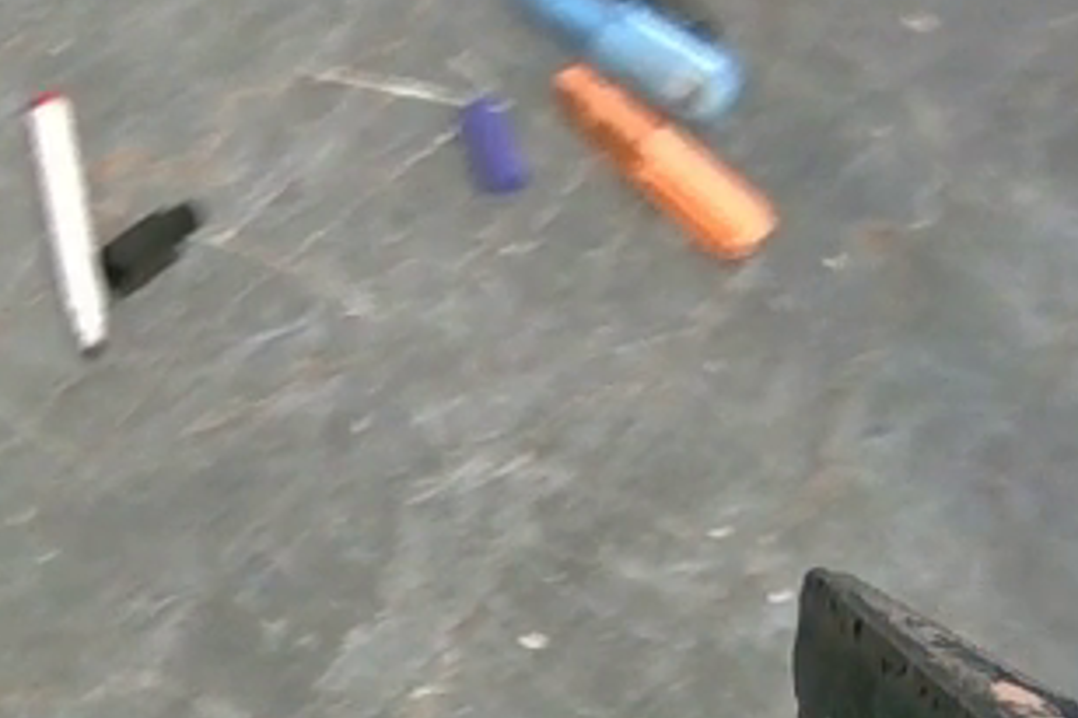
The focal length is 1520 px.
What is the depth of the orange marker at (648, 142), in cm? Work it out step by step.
Real size ≈ 8.5 cm
Opposite edges: (568, 68), (758, 245)
Size in pixels = sqrt((758 - 568)^2 + (245 - 68)^2) = 260 px
Distance from the camera = focal length * real size / size in pixels = 1520 * 8.5 / 260 = 49.7 cm
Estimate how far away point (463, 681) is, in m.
0.388
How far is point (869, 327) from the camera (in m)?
0.496
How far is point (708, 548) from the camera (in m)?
0.431
